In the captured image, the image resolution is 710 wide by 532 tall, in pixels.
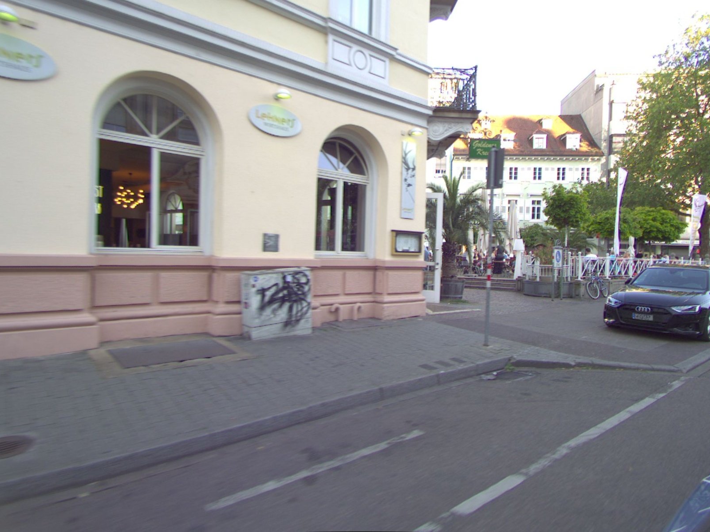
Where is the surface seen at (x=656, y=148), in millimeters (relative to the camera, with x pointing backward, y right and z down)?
(-28839, 20005, -7497)

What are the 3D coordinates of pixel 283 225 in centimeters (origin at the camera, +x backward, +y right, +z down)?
(-769, -124, -68)

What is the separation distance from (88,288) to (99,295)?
0.31 m

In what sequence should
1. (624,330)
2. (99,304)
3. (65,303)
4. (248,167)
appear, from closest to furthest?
(65,303), (99,304), (248,167), (624,330)

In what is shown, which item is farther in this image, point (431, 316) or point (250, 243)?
point (431, 316)

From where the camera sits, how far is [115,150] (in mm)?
11502

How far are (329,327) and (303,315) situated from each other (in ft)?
2.02

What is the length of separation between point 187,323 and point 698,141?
2905 centimetres

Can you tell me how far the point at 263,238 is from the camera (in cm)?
743

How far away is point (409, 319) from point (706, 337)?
5.67 metres

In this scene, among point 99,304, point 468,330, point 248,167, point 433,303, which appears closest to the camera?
point 99,304

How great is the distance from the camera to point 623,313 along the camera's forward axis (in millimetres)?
8742

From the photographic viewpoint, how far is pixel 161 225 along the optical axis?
6880 mm

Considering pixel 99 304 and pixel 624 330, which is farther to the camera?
pixel 624 330

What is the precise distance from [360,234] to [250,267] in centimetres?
328

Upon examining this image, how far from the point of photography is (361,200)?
9817 mm

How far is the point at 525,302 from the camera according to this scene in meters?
12.9

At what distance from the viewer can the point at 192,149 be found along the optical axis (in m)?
7.14

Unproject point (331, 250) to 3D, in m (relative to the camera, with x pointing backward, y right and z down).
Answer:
(-8.93, -0.47, -0.31)

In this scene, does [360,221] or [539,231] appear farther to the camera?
[539,231]

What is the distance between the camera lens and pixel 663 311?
27.4 ft

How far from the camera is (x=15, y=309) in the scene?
539 cm

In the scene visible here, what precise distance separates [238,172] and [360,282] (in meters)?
3.39
